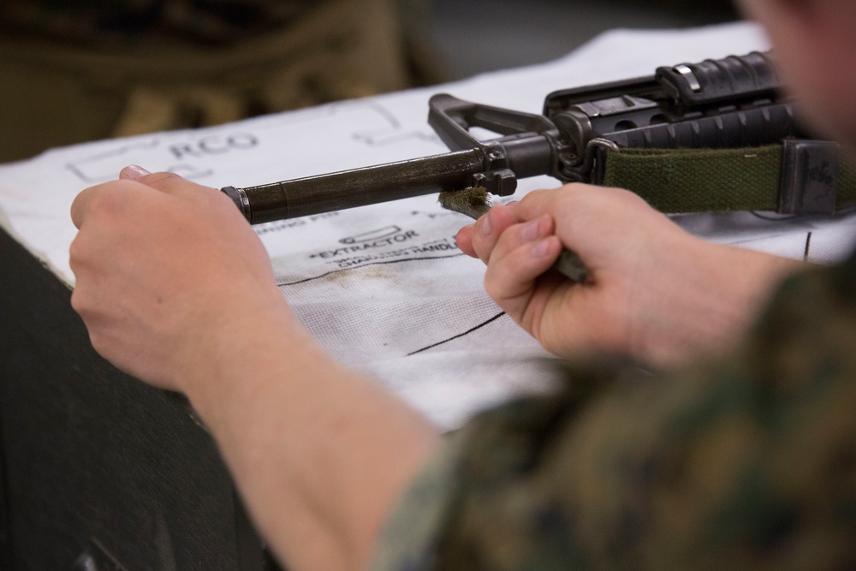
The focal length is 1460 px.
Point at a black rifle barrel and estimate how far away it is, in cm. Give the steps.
Location: (357, 187)
Edges: (239, 208), (483, 164)
Apparent span = sqrt((483 - 239)^2 + (208 - 164)^2) = 248 px
Actual span: about 15.3 cm
Depth = focal length * actual span / apparent span = 1460 * 15.3 / 248 = 90.1 cm
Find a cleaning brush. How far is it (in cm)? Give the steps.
Location: (482, 205)
Edges: (444, 190), (586, 276)
Apparent span = sqrt((586 - 444)^2 + (276 - 190)^2) = 166 px
Actual span: about 10.3 cm
Depth = focal length * actual span / apparent span = 1460 * 10.3 / 166 = 90.6 cm
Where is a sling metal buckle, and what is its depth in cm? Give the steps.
Location: (808, 177)
Edges: (804, 213), (812, 140)
Apparent span = sqrt((812 - 804)^2 + (213 - 140)^2) = 73 px
Actual span: about 4.8 cm
Depth = focal length * actual span / apparent span = 1460 * 4.8 / 73 = 96.0 cm
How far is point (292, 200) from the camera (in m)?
0.885
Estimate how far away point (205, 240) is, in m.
0.787
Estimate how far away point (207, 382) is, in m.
0.731
